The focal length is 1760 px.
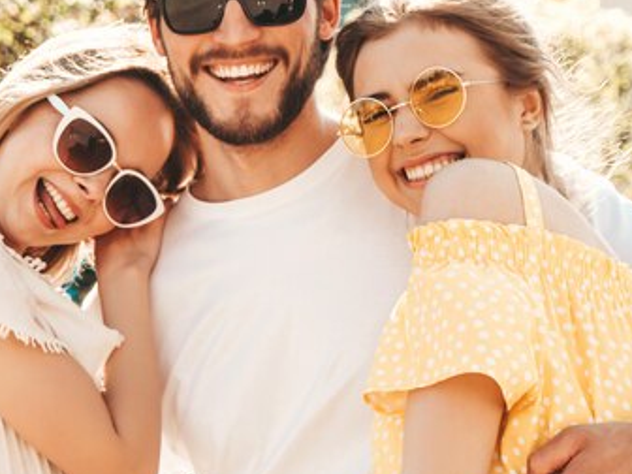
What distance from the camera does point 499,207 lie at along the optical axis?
2433 mm

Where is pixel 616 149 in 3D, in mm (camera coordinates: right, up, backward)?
(672, 196, -3959)

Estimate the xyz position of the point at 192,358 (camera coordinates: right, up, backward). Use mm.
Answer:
(-251, -247, -3581)

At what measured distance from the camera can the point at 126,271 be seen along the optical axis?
3.68 meters

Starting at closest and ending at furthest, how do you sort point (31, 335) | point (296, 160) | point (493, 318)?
point (493, 318) < point (31, 335) < point (296, 160)

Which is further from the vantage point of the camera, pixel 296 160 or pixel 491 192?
pixel 296 160

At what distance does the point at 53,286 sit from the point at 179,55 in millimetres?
547

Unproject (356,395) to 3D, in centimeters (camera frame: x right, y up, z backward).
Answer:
(8, -30, -337)

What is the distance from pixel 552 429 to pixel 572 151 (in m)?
1.34

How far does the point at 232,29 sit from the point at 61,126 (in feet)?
1.33

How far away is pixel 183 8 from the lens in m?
3.64

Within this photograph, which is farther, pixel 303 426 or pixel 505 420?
pixel 303 426

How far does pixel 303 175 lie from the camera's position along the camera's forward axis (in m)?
3.71

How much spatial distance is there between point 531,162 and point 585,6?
21.9 meters

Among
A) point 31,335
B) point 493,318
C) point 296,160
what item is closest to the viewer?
point 493,318

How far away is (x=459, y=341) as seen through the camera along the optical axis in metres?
2.28

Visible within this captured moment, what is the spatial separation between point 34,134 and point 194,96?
348 mm

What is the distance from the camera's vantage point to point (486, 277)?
234 centimetres

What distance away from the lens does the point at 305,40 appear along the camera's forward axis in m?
3.70

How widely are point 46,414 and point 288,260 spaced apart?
64 centimetres

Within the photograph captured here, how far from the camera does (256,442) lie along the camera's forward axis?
341cm

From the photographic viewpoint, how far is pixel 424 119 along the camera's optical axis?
304cm

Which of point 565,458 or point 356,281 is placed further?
point 356,281
